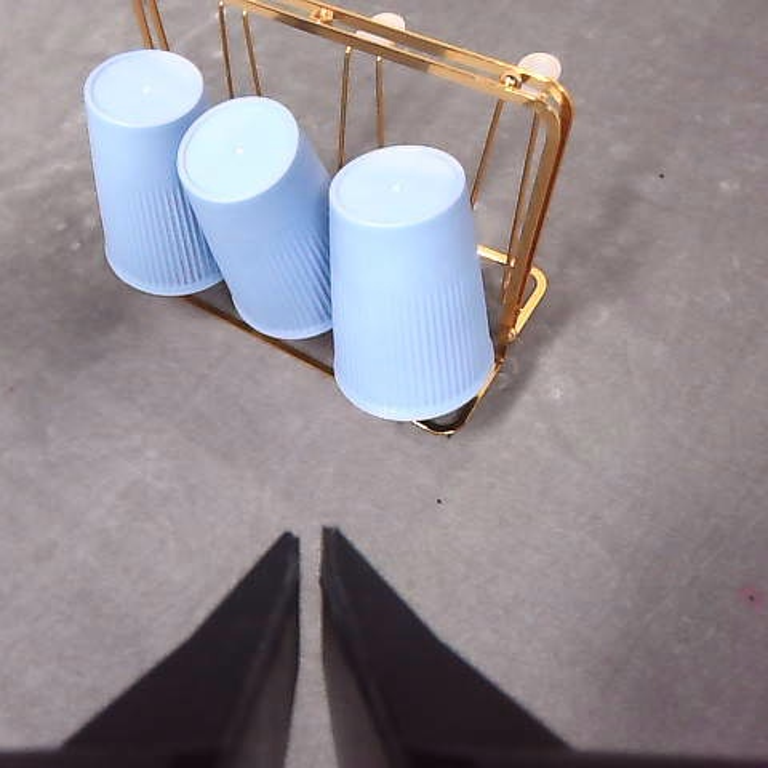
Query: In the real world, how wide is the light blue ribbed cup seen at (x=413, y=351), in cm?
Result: 6.4
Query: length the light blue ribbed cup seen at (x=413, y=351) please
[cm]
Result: 12.3
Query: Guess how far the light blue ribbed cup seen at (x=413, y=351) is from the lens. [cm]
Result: 31.7
